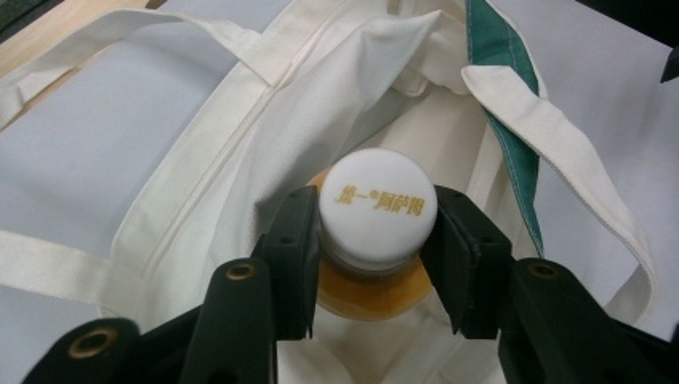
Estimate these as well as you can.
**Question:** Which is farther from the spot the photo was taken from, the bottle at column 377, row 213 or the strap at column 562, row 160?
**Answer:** the strap

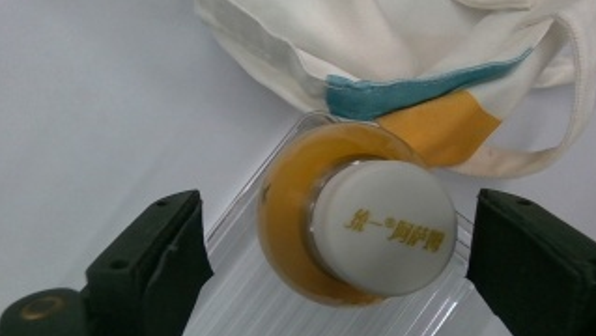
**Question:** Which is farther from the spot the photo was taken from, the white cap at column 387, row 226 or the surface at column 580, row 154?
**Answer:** the surface at column 580, row 154

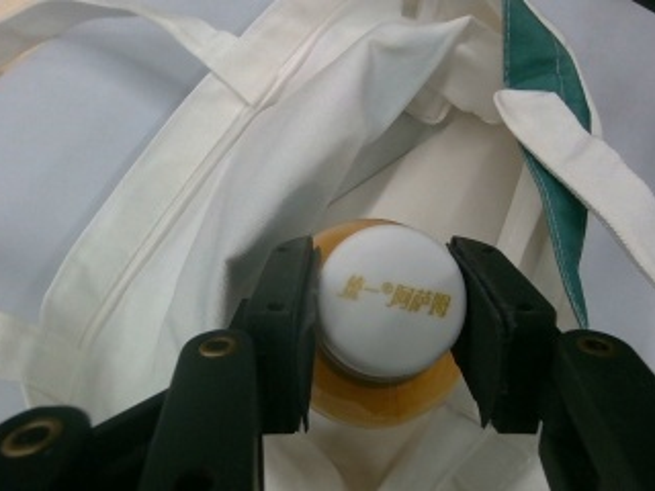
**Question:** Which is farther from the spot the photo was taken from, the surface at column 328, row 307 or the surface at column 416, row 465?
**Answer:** the surface at column 416, row 465

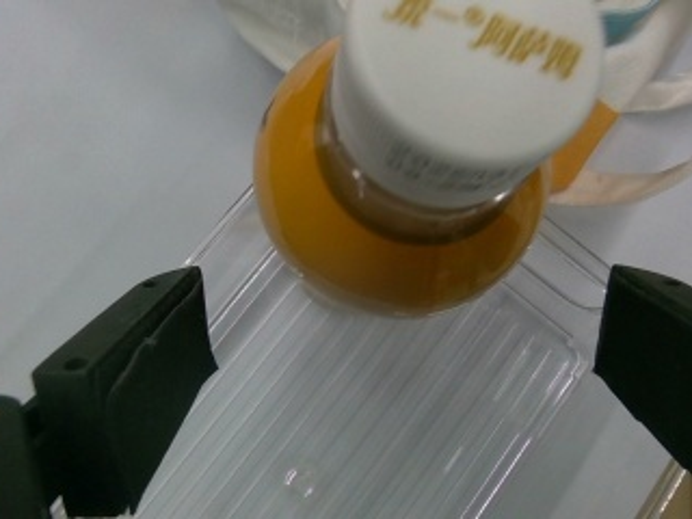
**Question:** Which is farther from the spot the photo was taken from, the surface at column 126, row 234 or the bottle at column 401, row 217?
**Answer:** the surface at column 126, row 234

